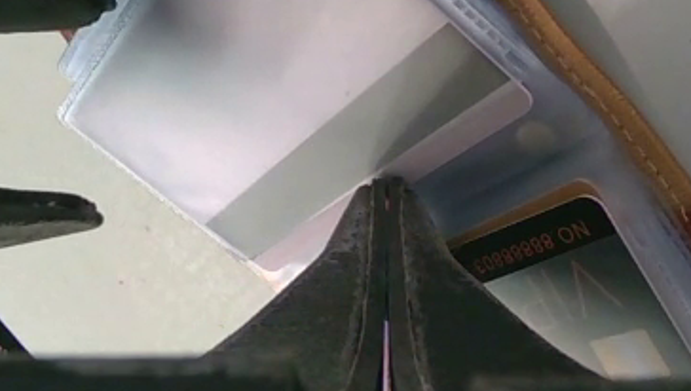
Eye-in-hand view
Of pixel [111, 69] and pixel [319, 80], is the latter farther from the camera?
[1] Yes
[2] No
=> 2
Straight-line distance, pixel [462, 205] to pixel [560, 135]?
[1] 89 millimeters
[2] 24 millimeters
[3] 46 millimeters
=> 2
Would you say pixel [462, 205] or pixel [230, 245] is farther from the camera?
[1] pixel [462, 205]
[2] pixel [230, 245]
=> 2
How far does pixel [111, 69] sit from pixel [230, 245]?
[1] 47 millimeters
[2] 73 millimeters
=> 1
